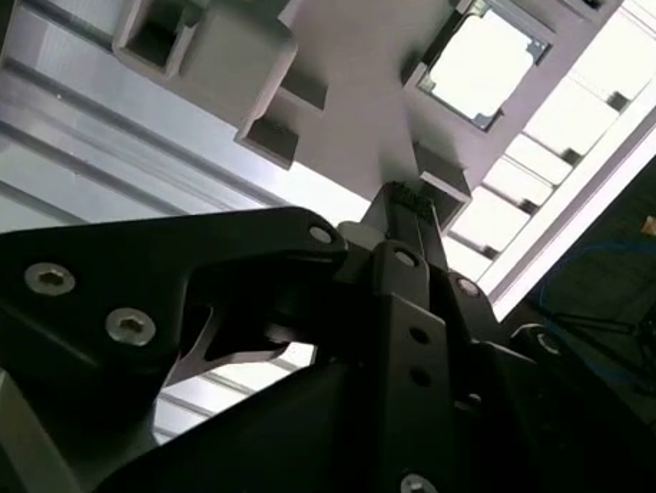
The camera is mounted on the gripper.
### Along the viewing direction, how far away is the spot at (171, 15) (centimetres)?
29 centimetres

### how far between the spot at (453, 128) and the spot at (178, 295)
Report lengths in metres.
0.27 metres

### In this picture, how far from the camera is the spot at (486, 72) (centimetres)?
29 centimetres

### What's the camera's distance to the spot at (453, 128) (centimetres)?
32 centimetres

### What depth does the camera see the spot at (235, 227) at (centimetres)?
11 centimetres

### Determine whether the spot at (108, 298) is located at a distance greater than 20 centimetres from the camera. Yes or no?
no

